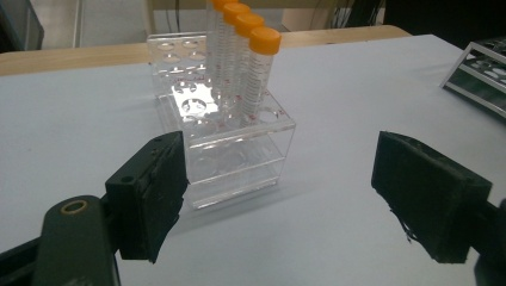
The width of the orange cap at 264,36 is 2.0 centimetres.
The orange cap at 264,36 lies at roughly 16.8 centimetres from the camera.
